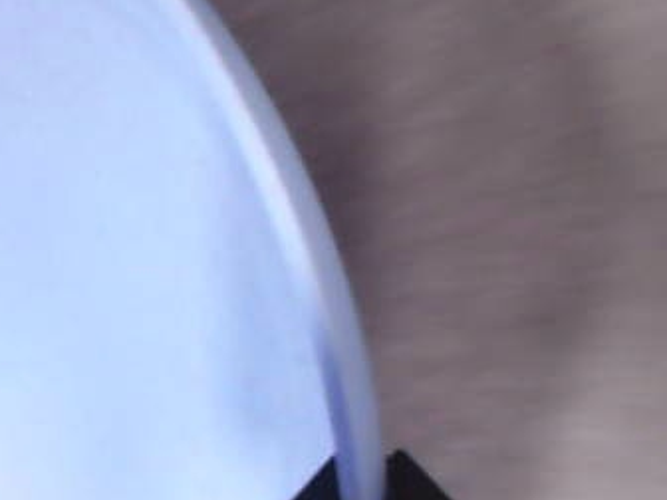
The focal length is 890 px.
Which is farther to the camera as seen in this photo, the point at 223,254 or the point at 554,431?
the point at 554,431

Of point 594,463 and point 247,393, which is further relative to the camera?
point 594,463

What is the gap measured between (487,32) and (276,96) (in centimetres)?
4.6

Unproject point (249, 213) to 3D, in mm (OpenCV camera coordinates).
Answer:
(-12, -5, 133)

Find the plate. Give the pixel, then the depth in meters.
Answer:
(14,288), 0.179 meters

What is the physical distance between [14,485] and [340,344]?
121 millimetres

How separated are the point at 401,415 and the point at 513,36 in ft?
0.263

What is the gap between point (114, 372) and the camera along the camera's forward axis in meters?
0.166

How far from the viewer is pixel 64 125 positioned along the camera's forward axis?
0.511 ft

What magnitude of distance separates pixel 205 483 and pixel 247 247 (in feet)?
0.147

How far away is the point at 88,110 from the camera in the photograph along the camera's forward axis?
0.494 feet

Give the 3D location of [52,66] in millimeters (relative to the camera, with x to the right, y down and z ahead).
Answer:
(-47, -31, 153)

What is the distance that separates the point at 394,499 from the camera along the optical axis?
0.351 ft

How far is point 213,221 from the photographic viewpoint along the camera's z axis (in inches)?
5.47

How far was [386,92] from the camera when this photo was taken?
187mm

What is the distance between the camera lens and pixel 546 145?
177 mm

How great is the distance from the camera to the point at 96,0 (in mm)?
140
